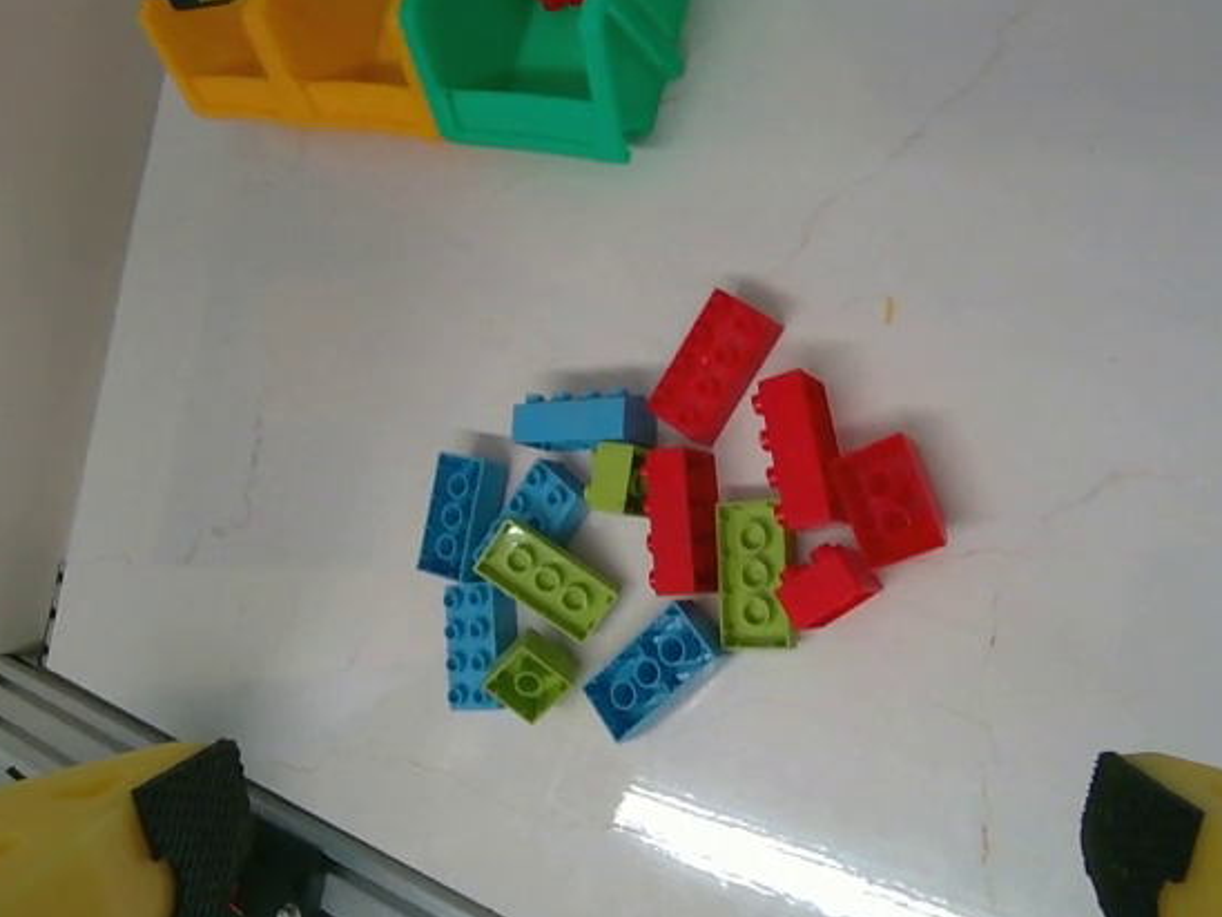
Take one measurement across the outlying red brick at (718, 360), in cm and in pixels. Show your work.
Physical span ≈ 6.6 cm
Endpoints: (676, 432), (752, 304)
Apparent span = √((752 - 676)² + (432 - 304)²) = 149 px
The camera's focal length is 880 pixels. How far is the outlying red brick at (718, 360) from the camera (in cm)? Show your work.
Distance = focal length × physical span / apparent span = 880 × 6.6 / 149 = 39.0 cm
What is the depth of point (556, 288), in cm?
46.1
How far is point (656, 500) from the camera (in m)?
0.383
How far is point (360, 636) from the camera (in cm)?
50.6
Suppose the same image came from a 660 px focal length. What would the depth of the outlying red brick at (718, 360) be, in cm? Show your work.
Distance = focal length × physical span / apparent span = 660 × 6.6 / 149 = 29.2 cm
